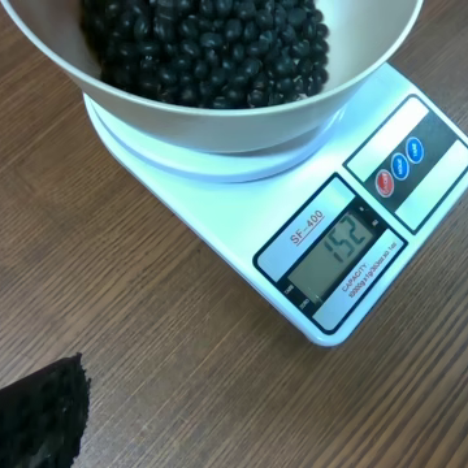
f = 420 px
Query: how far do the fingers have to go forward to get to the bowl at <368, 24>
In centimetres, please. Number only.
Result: 15.9
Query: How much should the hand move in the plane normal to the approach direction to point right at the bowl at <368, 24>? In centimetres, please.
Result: 3.7 to the right, 7.4 up
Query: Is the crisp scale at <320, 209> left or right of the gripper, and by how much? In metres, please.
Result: 0.014 to the right
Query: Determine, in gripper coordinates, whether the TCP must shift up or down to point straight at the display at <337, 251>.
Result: down
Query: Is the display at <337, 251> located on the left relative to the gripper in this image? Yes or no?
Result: no
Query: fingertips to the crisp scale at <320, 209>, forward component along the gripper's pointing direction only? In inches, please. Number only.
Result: 5.3
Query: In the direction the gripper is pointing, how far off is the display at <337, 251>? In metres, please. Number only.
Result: 0.124
